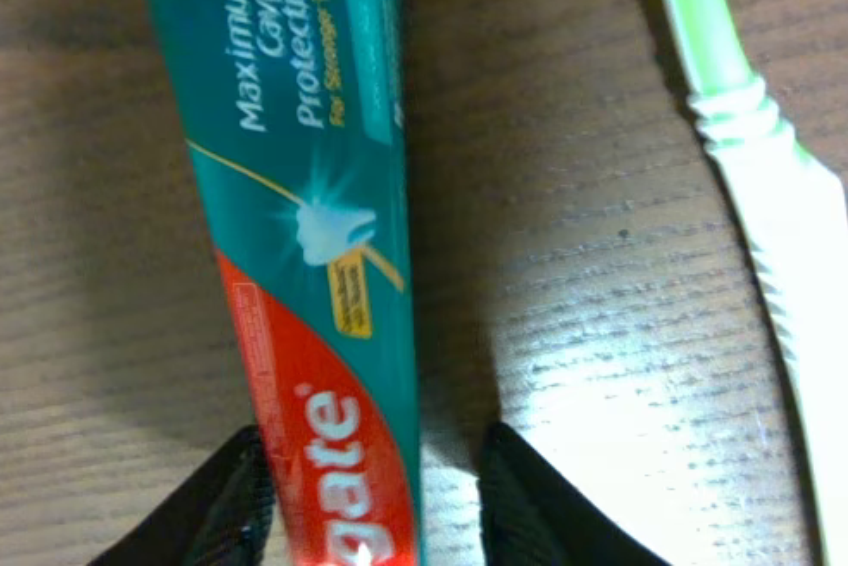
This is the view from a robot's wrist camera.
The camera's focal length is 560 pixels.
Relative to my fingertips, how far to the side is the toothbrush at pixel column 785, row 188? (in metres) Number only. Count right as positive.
+0.058
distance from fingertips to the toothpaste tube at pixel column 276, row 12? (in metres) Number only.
0.070
